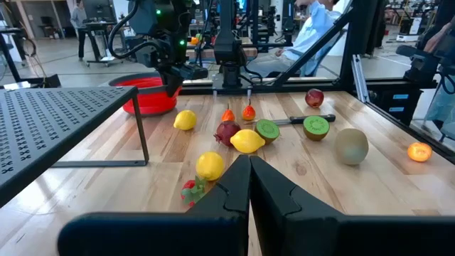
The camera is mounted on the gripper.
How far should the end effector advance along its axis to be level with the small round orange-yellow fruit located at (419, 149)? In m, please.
Approx. 0.248 m.
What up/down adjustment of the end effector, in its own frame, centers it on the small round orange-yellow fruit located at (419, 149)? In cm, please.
Down: 10.3 cm.
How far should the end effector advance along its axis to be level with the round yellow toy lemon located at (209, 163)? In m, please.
Approx. 0.212 m.
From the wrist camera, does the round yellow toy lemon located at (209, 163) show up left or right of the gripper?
Left.
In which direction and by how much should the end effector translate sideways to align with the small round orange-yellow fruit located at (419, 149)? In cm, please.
Right: 30.4 cm.
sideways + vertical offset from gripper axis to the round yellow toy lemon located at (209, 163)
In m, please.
Left: 0.040 m, then down: 0.110 m.
